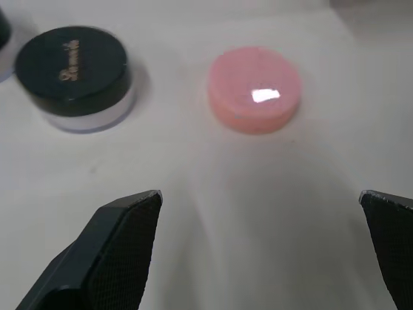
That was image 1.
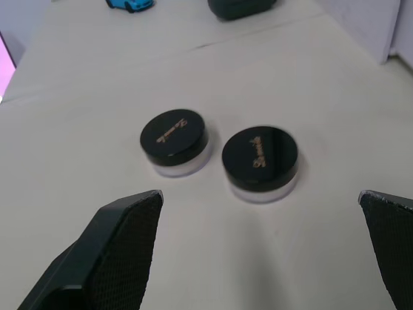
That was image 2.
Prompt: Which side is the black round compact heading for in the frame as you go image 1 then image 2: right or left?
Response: Right

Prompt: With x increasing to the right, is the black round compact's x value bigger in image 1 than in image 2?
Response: No

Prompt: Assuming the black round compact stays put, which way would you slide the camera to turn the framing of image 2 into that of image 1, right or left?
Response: Right

